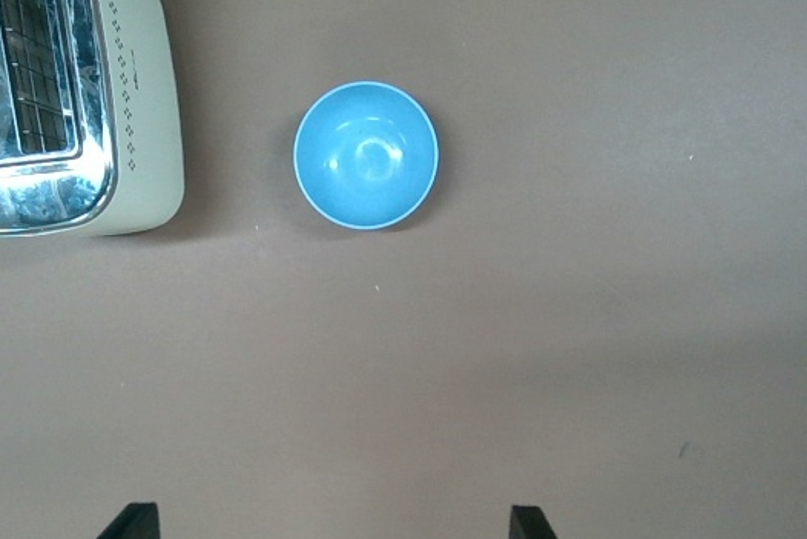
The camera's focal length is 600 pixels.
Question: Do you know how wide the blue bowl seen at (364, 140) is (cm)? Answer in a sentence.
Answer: In reality, the blue bowl seen at (364, 140) is 13.7 cm wide.

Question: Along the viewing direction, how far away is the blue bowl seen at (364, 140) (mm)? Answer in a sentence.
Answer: From where the picture was taken, the blue bowl seen at (364, 140) is about 582 mm away.

